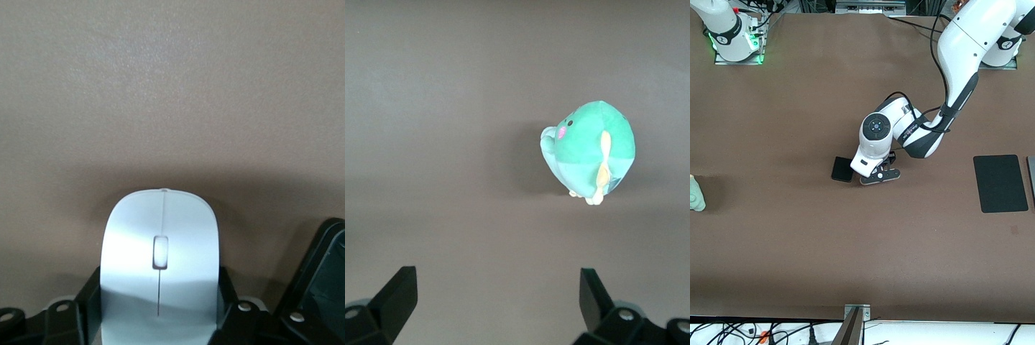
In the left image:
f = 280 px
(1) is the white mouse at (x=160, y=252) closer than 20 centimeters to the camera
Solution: yes
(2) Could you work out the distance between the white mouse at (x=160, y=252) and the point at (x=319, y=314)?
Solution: 9.1 centimeters
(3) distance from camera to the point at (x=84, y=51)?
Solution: 13.4 centimeters
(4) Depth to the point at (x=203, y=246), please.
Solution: 12.7 centimeters
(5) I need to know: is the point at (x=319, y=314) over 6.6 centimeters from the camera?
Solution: yes
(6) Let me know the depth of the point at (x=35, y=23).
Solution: 13.2 centimeters
